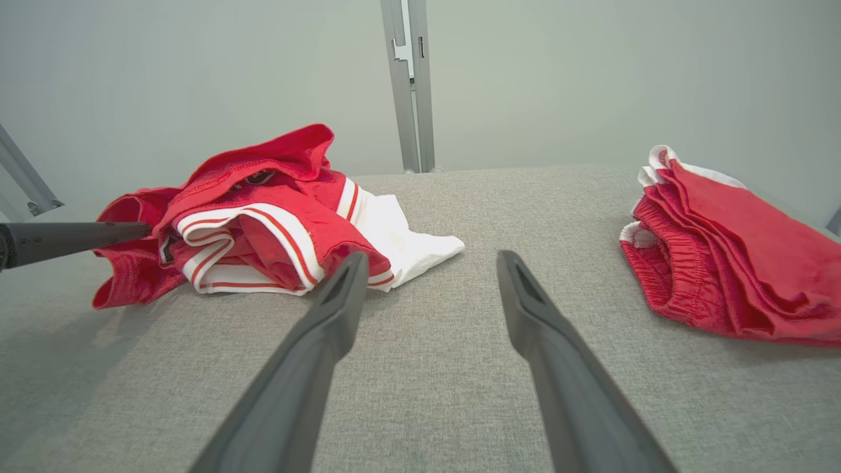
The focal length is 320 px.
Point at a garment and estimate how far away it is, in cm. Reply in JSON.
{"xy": [261, 225], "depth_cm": 22.1}
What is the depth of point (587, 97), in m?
0.641
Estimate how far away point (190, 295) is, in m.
0.268
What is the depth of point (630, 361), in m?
0.195
